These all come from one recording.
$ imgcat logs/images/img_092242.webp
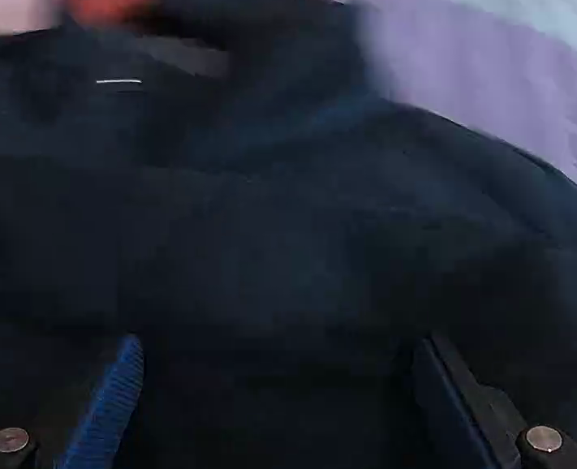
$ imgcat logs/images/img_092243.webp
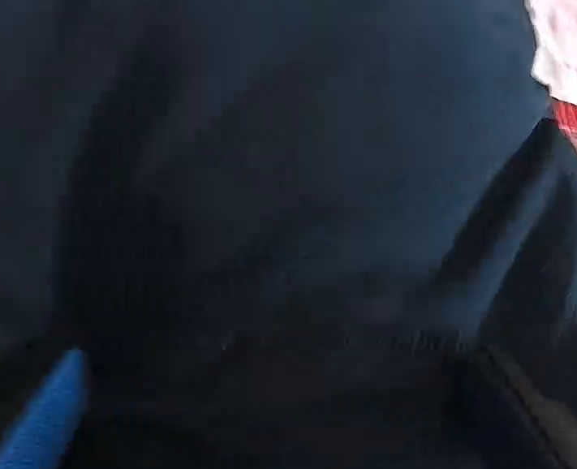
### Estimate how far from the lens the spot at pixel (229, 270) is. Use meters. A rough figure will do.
Somewhere near 0.12 meters.

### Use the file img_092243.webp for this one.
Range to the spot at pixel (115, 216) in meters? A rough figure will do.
The camera is 0.12 meters from the spot at pixel (115, 216).

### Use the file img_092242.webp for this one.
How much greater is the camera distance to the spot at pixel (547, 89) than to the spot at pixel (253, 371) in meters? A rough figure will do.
My estimate is 0.23 meters.

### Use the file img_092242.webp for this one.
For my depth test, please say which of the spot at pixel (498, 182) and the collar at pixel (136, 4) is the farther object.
The farther one is the collar at pixel (136, 4).

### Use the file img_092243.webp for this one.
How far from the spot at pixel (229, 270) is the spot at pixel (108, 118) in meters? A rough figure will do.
Around 0.05 meters.

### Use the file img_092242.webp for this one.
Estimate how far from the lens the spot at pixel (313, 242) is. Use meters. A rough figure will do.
Somewhere near 0.16 meters.

